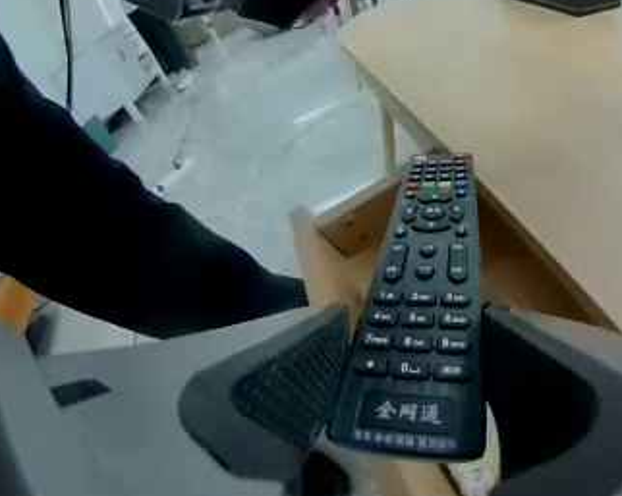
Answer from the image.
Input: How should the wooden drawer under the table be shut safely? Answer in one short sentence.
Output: Push its front panel in slowly and evenly, once nothing is in the way.
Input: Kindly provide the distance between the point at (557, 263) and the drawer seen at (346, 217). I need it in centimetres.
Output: 18.5
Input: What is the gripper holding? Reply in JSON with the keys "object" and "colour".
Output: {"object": "remote control", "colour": "black"}
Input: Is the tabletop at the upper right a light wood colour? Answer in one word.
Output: Yes
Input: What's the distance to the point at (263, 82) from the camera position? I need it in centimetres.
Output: 169.5
